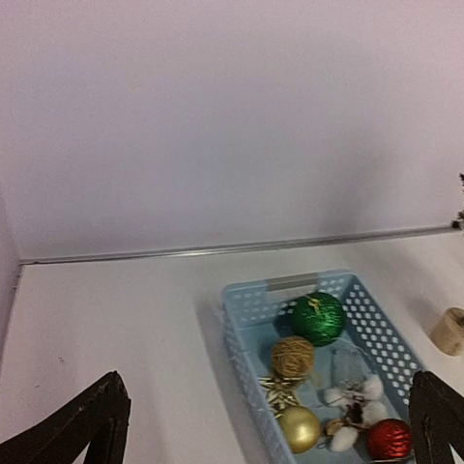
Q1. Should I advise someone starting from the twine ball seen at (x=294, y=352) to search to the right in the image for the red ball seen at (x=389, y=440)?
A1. yes

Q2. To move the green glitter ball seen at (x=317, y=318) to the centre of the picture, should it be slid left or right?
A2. left

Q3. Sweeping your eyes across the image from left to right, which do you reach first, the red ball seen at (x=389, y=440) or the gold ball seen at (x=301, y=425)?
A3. the gold ball

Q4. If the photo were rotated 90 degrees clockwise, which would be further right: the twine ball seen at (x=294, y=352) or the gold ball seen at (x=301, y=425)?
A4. the twine ball

